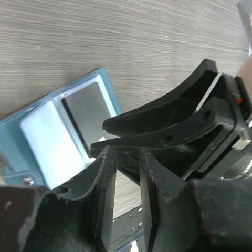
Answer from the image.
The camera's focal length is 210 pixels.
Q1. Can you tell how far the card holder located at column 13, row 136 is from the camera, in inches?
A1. 8.5 in.

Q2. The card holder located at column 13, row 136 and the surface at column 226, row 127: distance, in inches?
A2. 7.9 in.

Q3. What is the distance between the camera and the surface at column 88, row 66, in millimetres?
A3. 265 mm.

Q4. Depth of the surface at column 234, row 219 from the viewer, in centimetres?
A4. 3.0 cm.

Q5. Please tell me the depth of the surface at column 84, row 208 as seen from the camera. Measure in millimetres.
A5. 52 mm.

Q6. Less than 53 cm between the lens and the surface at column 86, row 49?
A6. Yes.

